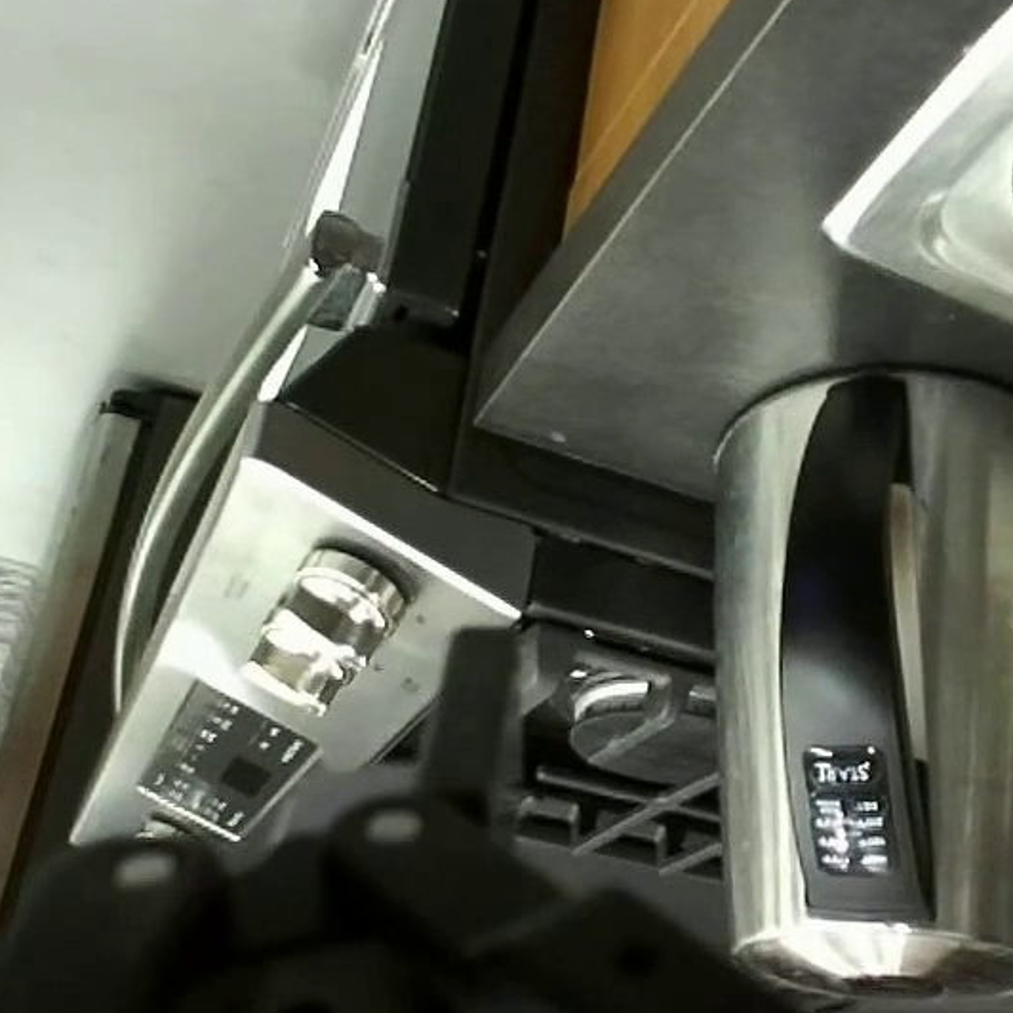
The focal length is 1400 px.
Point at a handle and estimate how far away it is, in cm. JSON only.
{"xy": [842, 688], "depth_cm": 43.3}
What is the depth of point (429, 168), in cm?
68.5
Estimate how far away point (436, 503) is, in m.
0.61
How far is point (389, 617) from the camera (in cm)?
61.5
